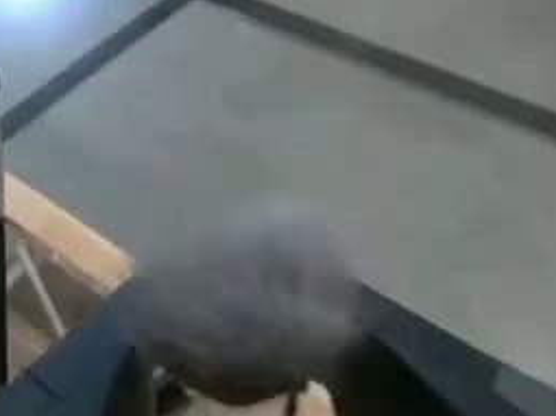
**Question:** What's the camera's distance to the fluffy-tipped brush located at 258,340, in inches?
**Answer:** 3.2 in

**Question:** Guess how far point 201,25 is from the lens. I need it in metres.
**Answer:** 1.739 m

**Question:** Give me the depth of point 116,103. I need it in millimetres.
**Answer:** 1570 mm

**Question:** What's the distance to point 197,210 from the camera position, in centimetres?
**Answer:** 136.9 cm

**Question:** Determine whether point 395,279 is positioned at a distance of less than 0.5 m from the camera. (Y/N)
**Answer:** N

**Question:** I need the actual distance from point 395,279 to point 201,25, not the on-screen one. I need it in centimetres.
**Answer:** 84.3 cm

